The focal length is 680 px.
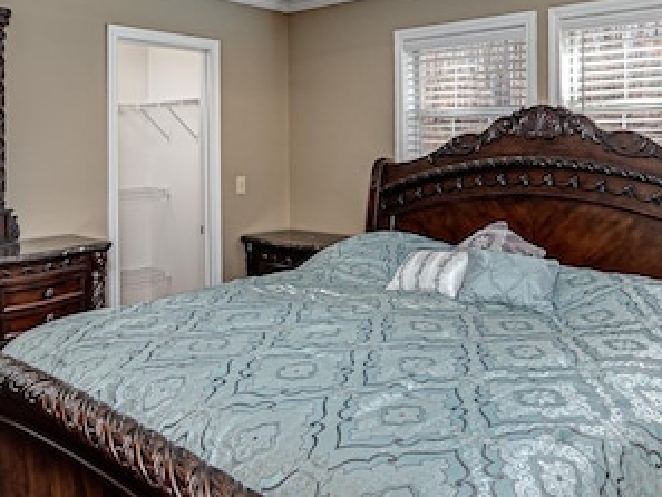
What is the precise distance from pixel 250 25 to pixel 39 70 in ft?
5.08

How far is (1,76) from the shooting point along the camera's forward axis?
353cm

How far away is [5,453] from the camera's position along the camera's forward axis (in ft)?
6.76

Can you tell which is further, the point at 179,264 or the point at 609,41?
the point at 179,264

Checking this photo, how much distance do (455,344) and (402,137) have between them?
92.3 inches

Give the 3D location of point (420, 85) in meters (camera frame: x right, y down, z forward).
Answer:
(0.57, -1.04, 4.27)

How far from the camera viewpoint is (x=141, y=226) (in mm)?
5696

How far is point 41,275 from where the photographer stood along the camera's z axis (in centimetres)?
342

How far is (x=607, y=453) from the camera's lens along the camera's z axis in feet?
5.01

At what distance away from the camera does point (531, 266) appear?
2.88m

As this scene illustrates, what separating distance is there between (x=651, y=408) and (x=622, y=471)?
1.13 feet

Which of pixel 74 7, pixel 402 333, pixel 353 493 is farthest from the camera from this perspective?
pixel 74 7

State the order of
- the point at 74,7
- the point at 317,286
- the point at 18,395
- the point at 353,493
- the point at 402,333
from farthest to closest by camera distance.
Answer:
the point at 74,7
the point at 317,286
the point at 402,333
the point at 18,395
the point at 353,493

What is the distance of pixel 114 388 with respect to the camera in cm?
198

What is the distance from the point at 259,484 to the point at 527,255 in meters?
2.06

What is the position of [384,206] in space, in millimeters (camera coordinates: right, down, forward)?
(330, -264, 4109)

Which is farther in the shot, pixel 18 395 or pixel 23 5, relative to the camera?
pixel 23 5

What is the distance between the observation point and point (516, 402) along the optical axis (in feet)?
5.60

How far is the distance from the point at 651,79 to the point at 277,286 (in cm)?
211

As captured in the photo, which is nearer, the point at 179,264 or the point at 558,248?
the point at 558,248

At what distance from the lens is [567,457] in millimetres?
1454

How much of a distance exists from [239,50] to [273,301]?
8.18 feet

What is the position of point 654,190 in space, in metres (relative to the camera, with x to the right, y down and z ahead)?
(1.49, -0.27, 3.06)
